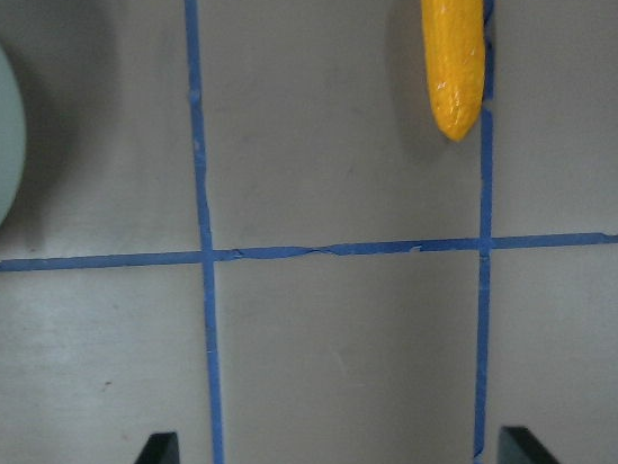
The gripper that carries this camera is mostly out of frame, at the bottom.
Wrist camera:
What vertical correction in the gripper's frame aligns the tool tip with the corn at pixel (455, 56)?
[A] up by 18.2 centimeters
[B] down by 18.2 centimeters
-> A
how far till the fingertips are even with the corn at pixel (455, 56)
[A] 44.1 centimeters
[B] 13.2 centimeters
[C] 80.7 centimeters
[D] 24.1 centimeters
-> D
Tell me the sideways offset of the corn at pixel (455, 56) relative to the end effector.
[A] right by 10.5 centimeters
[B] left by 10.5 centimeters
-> A
